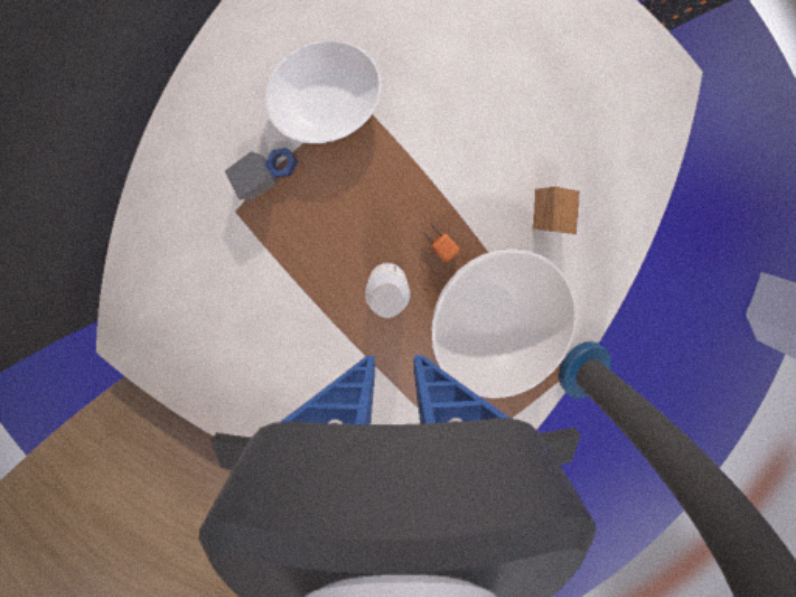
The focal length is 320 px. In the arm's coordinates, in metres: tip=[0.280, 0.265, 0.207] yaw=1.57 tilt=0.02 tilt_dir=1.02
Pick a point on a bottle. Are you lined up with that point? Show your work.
Bottle: pixel (387, 293)
Where the gripper would land: (391, 300)
Offset right in the picture ~ -0.003 m
Offset up in the picture ~ 0.007 m
Picture right, in the arm's axes = (cos(yaw), sin(yaw)) = (cos(1.57), sin(1.57)) = (0.001, 1.000)
Picture up, in the arm's axes = (-sin(yaw), cos(yaw)) = (-1.000, 0.001)
Move = offset right * picture right + offset up * picture up = -0.003 * (0.001, 1.000) + 0.007 * (-1.000, 0.001) = (-0.007, -0.003) m
Target = tip + move = (0.280, 0.265) + (-0.007, -0.003) = (0.273, 0.262) m
Length of the move = sqrt((-0.007)**2 + (-0.003)**2) = 0.008 m
Lined up (within 0.02 m)? 0.008 < 0.02, so yes
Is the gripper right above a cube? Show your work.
Cube: pixel (251, 176)
Where the gripper would land: (391, 300)
Offset right in the picture ~ -0.152 m
Offset up in the picture ~ 0.128 m
Picture right, in the arm's axes = (cos(yaw), sin(yaw)) = (cos(1.57), sin(1.57)) = (0.001, 1.000)
Picture up, in the arm's axes = (-sin(yaw), cos(yaw)) = (-1.000, 0.001)
Move = offset right * picture right + offset up * picture up = -0.152 * (0.001, 1.000) + 0.128 * (-1.000, 0.001) = (-0.128, -0.152) m
Target = tip + move = (0.280, 0.265) + (-0.128, -0.152) = (0.152, 0.113) m
Length of the move = sqrt((-0.128)**2 + (-0.152)**2) = 0.199 m
Lined up (within 0.02 m)? 0.199 >= 0.02, so no
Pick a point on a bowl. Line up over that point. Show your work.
Bowl: pixel (504, 322)
Where the gripper would land: (391, 300)
Offset right in the picture ~ 0.146 m
Offset up in the picture ~ -0.057 m
Picture right, in the arm's axes = (cos(yaw), sin(yaw)) = (cos(1.57), sin(1.57)) = (0.001, 1.000)
Picture up, in the arm's axes = (-sin(yaw), cos(yaw)) = (-1.000, 0.001)
Move = offset right * picture right + offset up * picture up = 0.146 * (0.001, 1.000) + (-0.057) * (-1.000, 0.001) = (0.057, 0.146) m
Target = tip + move = (0.280, 0.265) + (0.057, 0.146) = (0.337, 0.411) m
Length of the move = sqrt(0.057**2 + 0.146**2) = 0.157 m
Lined up before the move (within 0.02 m)? 0.157 >= 0.02, so no
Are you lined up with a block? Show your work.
Block: pixel (555, 210)
Where the gripper would land: (391, 300)
Offset right in the picture ~ 0.183 m
Offset up in the picture ~ 0.088 m
Picture right, in the arm's axes = (cos(yaw), sin(yaw)) = (cos(1.57), sin(1.57)) = (0.001, 1.000)
Picture up, in the arm's axes = (-sin(yaw), cos(yaw)) = (-1.000, 0.001)
Move = offset right * picture right + offset up * picture up = 0.183 * (0.001, 1.000) + 0.088 * (-1.000, 0.001) = (-0.088, 0.183) m
Target = tip + move = (0.280, 0.265) + (-0.088, 0.183) = (0.192, 0.448) m
Length of the move = sqrt((-0.088)**2 + 0.183**2) = 0.203 m
Lined up (within 0.02 m)? 0.203 >= 0.02, so no
